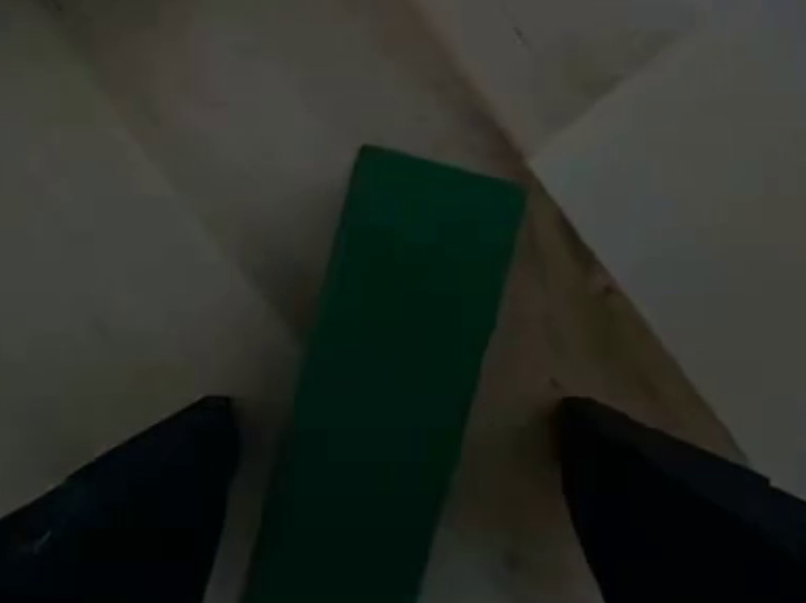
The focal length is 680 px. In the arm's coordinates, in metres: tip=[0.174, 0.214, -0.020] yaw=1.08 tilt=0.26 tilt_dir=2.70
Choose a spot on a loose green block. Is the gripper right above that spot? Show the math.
Loose green block: pixel (378, 407)
Spot straight below the gripper: (398, 419)
Error right in the image: about -0.005 m
Error up in the image: about 0.007 m
Image right, in the arm's axes = (cos(yaw), sin(yaw)) = (cos(1.08), sin(1.08)) = (0.471, 0.882)
Image up, in the arm's axes = (-sin(yaw), cos(yaw)) = (-0.882, 0.471)
Move = error right * image right + error up * image up = -0.005 * (0.471, 0.882) + 0.007 * (-0.882, 0.471) = (-0.009, -0.001) m
Goal = tip + move = (0.174, 0.214) + (-0.009, -0.001) = (0.165, 0.213) m
Distance to move = sqrt((-0.009)^2 + (-0.001)^2) = 0.009 m
Lined up (within 0.02 m)? 0.009 < 0.02, so yes
